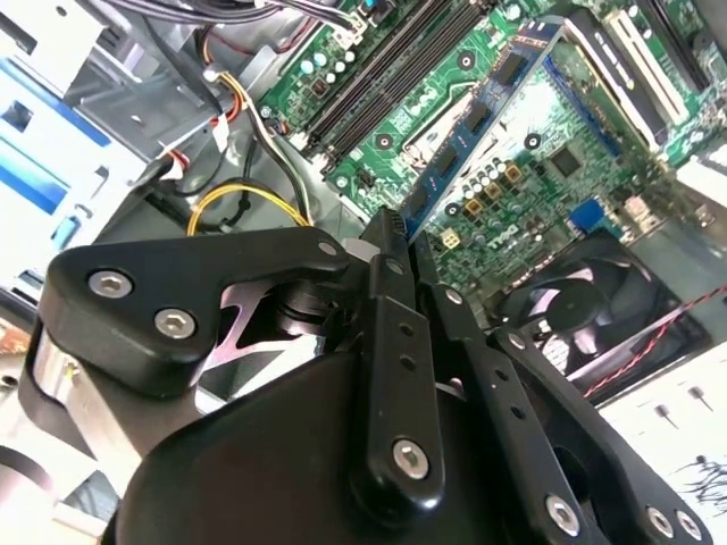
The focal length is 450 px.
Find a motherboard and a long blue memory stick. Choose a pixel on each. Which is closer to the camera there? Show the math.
Motherboard: pixel (582, 116), depth ≈ 30.8 cm
Long blue memory stick: pixel (528, 48), depth ≈ 14.7 cm
Compare the depths: 14.7 < 30.8
Answer: long blue memory stick
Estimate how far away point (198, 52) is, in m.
0.27
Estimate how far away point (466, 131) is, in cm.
15.9
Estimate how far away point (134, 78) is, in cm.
21.9
